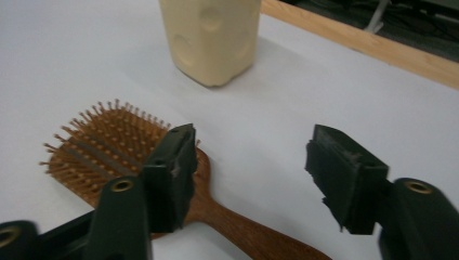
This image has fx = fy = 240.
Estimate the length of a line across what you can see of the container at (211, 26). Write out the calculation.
True size ≈ 9.5 cm
Edges: (168, 43), (256, 43)
Size in the image = 256 - 168 = 88 px
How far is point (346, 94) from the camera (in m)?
0.261
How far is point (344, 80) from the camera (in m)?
0.276
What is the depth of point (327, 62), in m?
0.299
